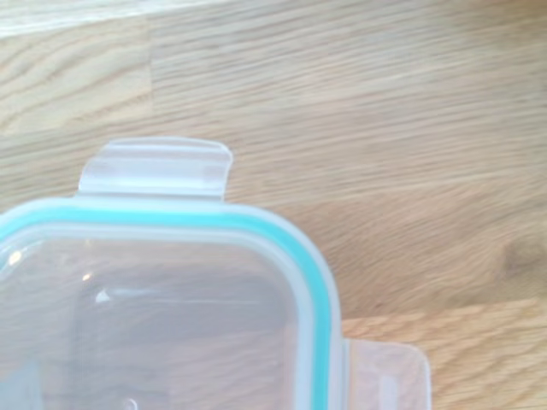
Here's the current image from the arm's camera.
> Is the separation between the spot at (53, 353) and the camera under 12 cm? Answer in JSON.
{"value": false}
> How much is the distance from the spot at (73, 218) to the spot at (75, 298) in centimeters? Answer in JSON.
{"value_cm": 3.6}
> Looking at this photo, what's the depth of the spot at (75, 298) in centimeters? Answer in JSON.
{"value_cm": 22.7}
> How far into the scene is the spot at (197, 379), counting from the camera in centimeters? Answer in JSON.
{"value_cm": 21.7}
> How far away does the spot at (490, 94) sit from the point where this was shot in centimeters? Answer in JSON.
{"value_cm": 22.9}
